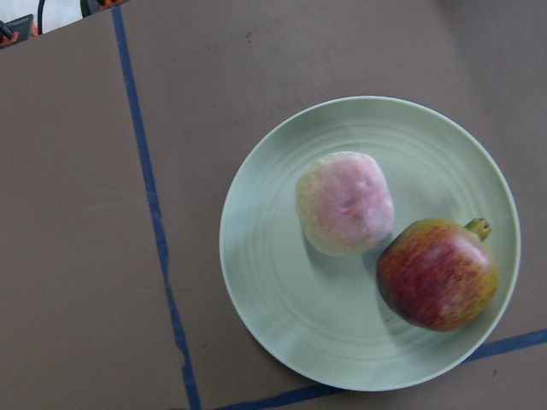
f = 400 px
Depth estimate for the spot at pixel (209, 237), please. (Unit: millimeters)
360

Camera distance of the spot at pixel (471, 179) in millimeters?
314

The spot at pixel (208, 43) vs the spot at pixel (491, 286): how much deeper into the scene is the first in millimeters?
134

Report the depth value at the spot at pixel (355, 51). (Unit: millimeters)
362

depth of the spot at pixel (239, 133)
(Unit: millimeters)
369

